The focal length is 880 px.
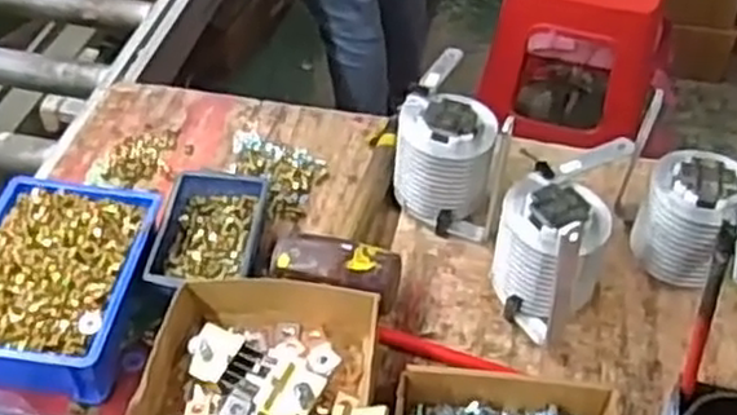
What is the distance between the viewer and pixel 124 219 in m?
0.829

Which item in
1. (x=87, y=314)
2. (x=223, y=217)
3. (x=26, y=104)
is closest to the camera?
(x=87, y=314)

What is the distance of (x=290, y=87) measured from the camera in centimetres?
231.3

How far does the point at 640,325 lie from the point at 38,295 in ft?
1.790

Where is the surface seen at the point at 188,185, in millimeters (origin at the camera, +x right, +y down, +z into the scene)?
(-182, -23, 898)

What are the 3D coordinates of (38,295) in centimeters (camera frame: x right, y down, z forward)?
(-28.1, 7.4, 76.1)

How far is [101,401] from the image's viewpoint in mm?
764

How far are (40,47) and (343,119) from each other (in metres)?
0.821

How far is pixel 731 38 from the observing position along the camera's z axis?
87.43 inches

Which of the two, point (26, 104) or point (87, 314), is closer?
point (87, 314)

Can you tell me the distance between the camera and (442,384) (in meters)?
0.741

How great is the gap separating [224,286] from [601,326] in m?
0.354

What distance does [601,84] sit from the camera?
5.758 ft

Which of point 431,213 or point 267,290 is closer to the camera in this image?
point 267,290

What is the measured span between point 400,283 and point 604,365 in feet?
0.666

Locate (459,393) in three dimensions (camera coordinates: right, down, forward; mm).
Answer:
(77, 156, 745)

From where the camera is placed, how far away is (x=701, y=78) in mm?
2309

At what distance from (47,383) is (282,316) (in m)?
0.220

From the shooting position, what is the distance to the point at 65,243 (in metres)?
0.799

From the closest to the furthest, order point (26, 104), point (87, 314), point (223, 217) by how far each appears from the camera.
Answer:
point (87, 314)
point (223, 217)
point (26, 104)

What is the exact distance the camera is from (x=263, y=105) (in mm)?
1043

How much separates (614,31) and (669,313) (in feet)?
3.224
